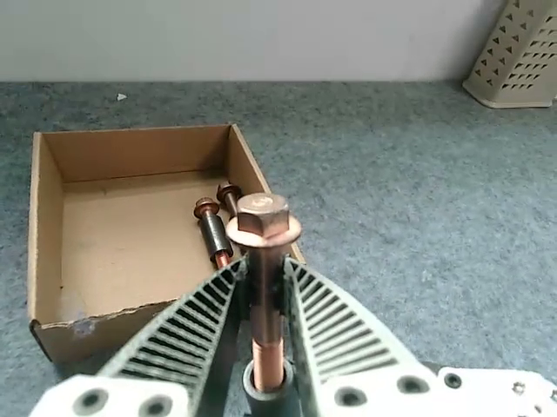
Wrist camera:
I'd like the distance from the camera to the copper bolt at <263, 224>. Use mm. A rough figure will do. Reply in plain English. 105 millimetres or so.
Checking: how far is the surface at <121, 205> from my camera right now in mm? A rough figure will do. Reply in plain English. About 315 millimetres.
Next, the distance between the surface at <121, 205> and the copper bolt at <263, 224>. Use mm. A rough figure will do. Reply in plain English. I'd say 243 millimetres.
